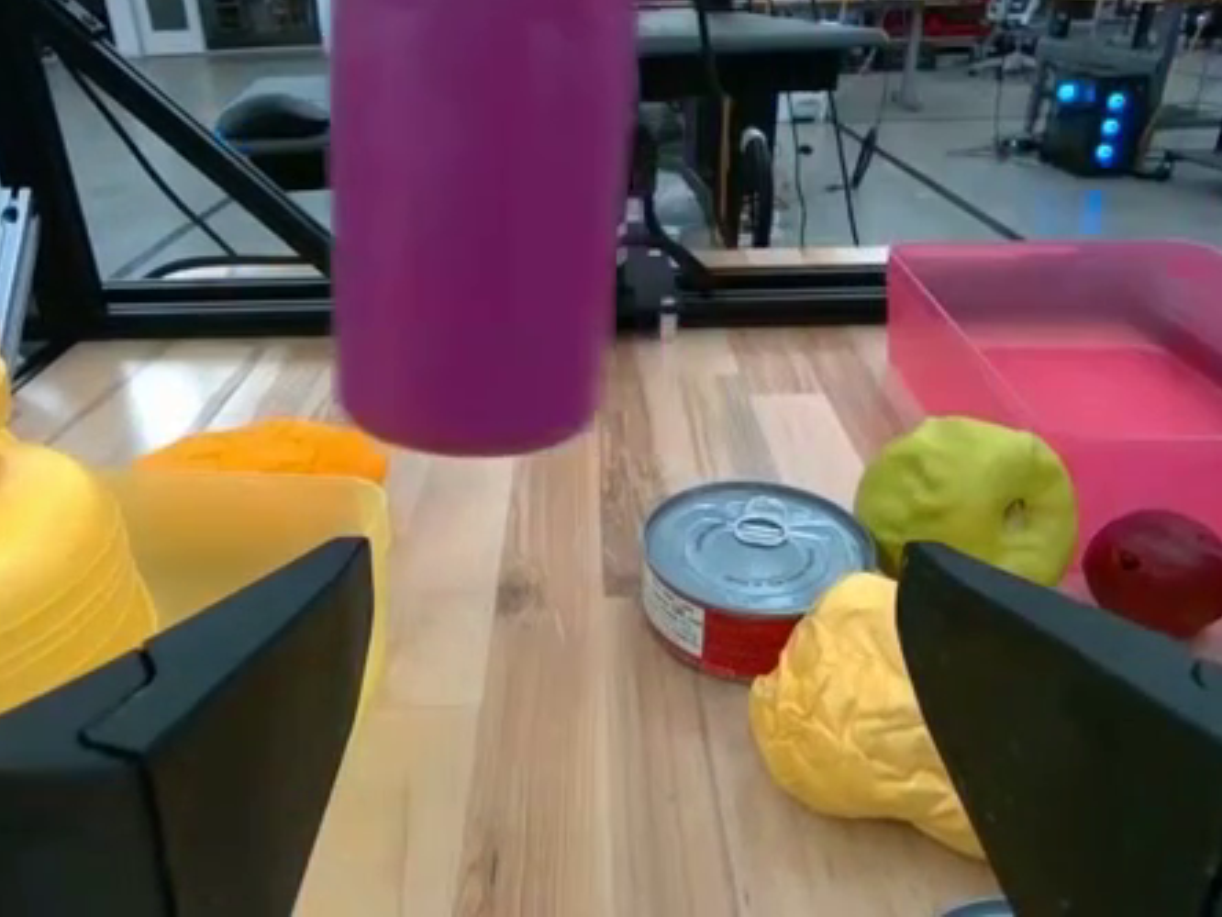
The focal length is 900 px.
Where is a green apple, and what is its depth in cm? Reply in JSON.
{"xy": [964, 505], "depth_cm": 30.4}
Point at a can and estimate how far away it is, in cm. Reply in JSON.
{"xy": [744, 571], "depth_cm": 32.2}
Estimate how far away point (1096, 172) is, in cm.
420.3
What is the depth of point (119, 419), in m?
0.522
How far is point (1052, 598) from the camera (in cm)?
8.7
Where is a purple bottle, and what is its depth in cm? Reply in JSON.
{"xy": [483, 188], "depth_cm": 19.0}
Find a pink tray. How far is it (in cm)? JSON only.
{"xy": [1157, 367], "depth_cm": 53.5}
